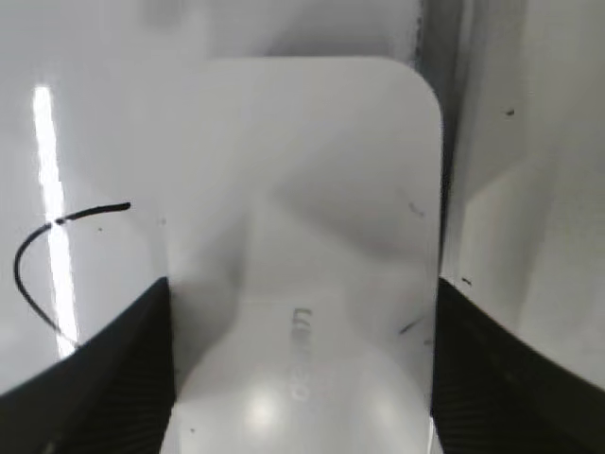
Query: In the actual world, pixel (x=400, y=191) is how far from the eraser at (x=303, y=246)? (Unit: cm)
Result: 2.4 centimetres.
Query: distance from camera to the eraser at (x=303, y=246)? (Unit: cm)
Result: 10.2 centimetres.
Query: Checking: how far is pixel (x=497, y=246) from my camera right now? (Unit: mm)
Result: 144 millimetres.
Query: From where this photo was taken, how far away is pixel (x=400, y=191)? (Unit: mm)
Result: 99 millimetres.
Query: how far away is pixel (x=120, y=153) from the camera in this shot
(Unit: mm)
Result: 138 millimetres.
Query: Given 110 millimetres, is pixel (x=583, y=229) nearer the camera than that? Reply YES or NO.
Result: NO.
